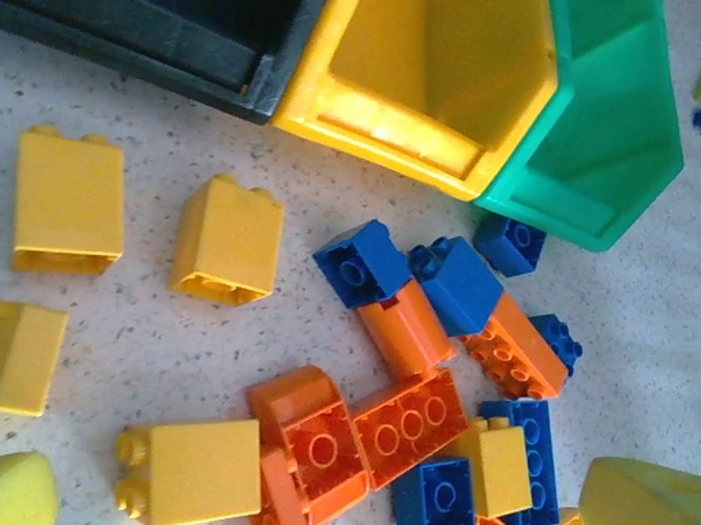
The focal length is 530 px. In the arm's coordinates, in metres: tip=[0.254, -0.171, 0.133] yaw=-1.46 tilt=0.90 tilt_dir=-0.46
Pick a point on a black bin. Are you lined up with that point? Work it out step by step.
Black bin: at (147, 8)
Spot straight below the gripper: (155, 454)
Offset right in the picture: about -0.017 m
Offset up in the picture: about 0.151 m
Picture right, in the arm's axes = (cos(yaw), sin(yaw)) = (cos(-1.46), sin(-1.46)) = (0.111, -0.994)
Picture up, in the arm's axes = (-sin(yaw), cos(yaw)) = (0.994, 0.111)
Move = offset right * picture right + offset up * picture up = -0.017 * (0.111, -0.994) + 0.151 * (0.994, 0.111) = (0.148, 0.034) m
Target = tip + move = (0.254, -0.171) + (0.148, 0.034) = (0.402, -0.137) m
Distance to move = sqrt(0.148^2 + 0.034^2) = 0.152 m
Lined up (within 0.02 m)? 0.152 >= 0.02, so no
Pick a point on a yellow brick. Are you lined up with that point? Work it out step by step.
Yellow brick: at (190, 471)
Spot straight below the gripper: (155, 454)
Offset right in the picture: about 0.011 m
Offset up in the picture: about -0.005 m
Picture right, in the arm's axes = (cos(yaw), sin(yaw)) = (cos(-1.46), sin(-1.46)) = (0.111, -0.994)
Picture up, in the arm's axes = (-sin(yaw), cos(yaw)) = (0.994, 0.111)
Move = offset right * picture right + offset up * picture up = 0.011 * (0.111, -0.994) + (-0.005) * (0.994, 0.111) = (-0.004, -0.011) m
Target = tip + move = (0.254, -0.171) + (-0.004, -0.011) = (0.250, -0.182) m
Distance to move = sqrt((-0.004)^2 + (-0.011)^2) = 0.012 m
Lined up (within 0.02 m)? 0.012 < 0.02, so yes
